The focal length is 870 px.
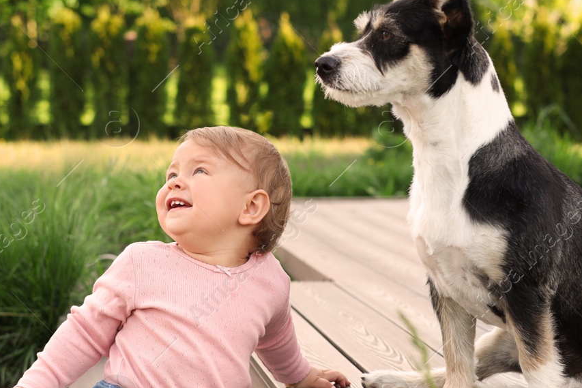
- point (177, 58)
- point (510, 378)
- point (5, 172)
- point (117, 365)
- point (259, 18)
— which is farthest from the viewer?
point (259, 18)

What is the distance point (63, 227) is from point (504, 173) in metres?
2.51

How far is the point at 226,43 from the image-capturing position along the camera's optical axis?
712 inches

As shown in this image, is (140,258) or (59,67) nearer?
(140,258)

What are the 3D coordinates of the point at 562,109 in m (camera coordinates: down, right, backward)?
(-1.12, 3.64, -11.97)

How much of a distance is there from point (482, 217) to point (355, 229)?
319 centimetres

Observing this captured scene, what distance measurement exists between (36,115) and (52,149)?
2714 mm

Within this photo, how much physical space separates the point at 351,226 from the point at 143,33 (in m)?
7.88

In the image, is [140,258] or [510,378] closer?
[140,258]

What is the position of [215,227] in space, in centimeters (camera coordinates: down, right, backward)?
(8, -18, -209)

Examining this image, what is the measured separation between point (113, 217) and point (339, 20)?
13331 mm

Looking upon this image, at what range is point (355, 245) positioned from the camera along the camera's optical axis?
15.3ft

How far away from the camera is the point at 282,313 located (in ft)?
7.27

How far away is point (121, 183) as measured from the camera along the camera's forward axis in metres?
5.74

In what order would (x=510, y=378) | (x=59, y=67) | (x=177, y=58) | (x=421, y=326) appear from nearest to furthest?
1. (x=510, y=378)
2. (x=421, y=326)
3. (x=59, y=67)
4. (x=177, y=58)

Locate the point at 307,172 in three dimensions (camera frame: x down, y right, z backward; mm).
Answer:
(-171, 133, -7208)

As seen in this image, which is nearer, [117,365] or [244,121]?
[117,365]

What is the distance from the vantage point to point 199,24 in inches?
520

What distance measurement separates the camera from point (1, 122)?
1267cm

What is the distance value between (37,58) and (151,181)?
774 centimetres

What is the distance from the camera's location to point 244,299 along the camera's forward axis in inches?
82.8

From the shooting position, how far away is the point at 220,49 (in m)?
18.9

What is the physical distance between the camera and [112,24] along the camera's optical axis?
40.7 ft
